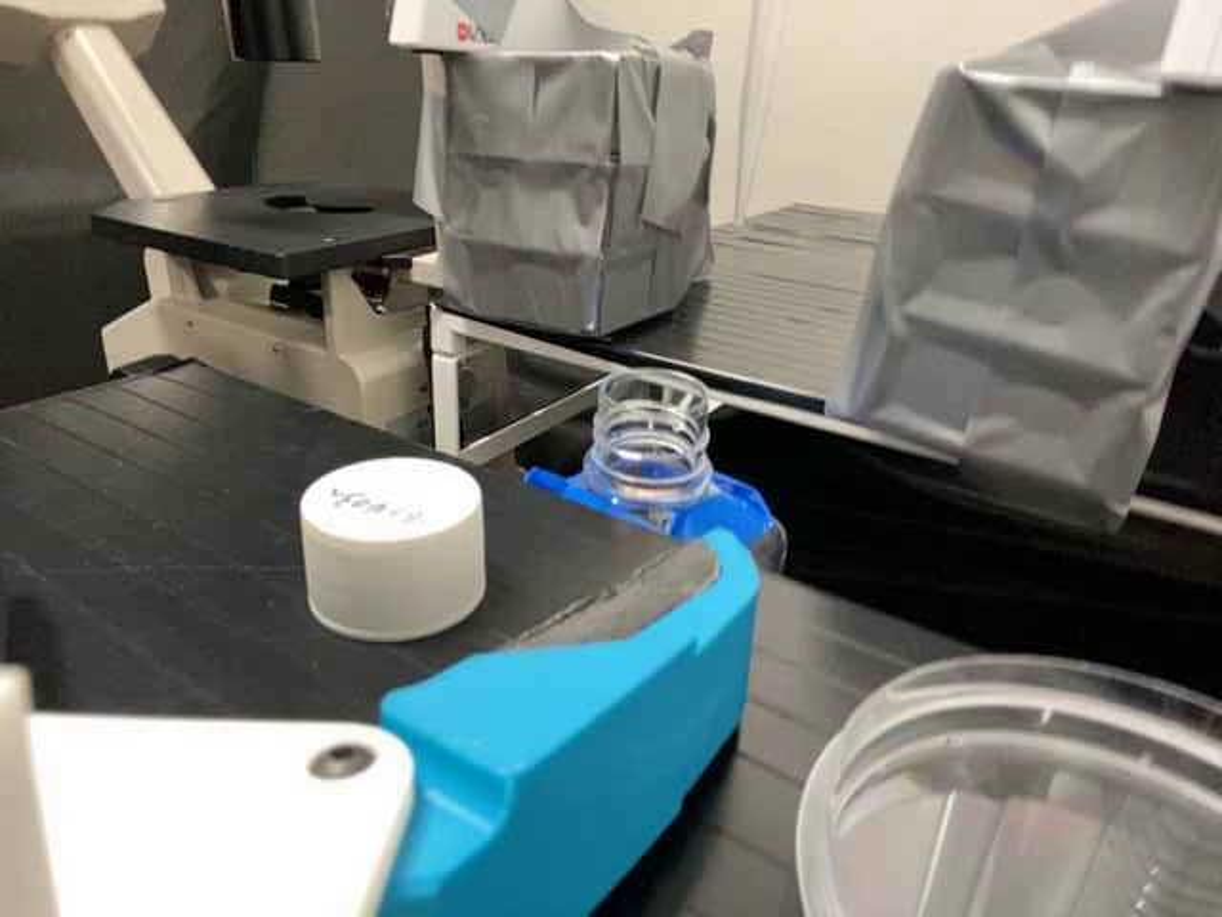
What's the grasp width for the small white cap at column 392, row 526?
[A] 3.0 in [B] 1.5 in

[B]

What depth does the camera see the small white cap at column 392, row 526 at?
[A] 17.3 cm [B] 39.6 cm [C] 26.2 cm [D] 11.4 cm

[A]

